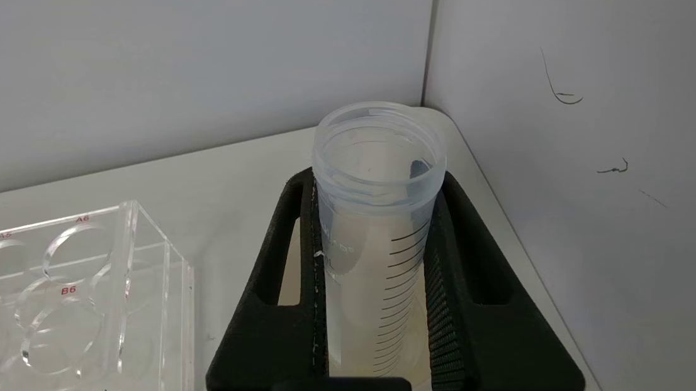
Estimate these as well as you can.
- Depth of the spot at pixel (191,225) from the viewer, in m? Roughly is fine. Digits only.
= 0.27
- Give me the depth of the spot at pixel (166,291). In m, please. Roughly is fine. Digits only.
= 0.23
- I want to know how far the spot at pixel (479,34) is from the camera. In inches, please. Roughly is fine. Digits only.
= 9
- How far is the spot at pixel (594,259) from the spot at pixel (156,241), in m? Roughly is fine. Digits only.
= 0.24
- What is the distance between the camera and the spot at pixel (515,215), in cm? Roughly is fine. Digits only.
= 24
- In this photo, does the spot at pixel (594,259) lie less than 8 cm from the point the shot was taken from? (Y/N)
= N
